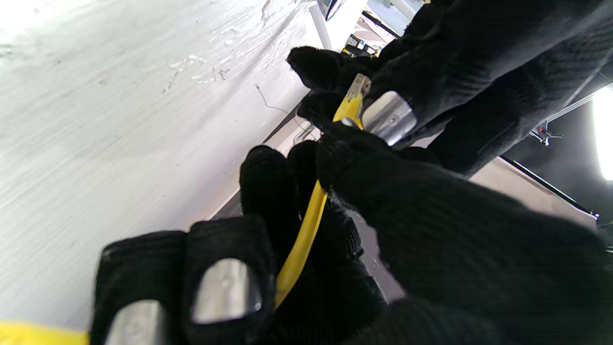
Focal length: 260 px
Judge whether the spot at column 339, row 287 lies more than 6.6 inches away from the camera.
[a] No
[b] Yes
a
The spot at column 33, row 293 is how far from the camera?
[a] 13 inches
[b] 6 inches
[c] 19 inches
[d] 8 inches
d
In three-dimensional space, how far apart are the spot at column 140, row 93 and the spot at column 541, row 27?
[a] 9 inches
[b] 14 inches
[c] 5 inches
a
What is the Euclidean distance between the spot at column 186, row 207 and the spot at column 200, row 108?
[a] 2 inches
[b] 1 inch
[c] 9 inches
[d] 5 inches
c
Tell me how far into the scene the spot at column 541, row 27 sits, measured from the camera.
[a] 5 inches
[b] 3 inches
b
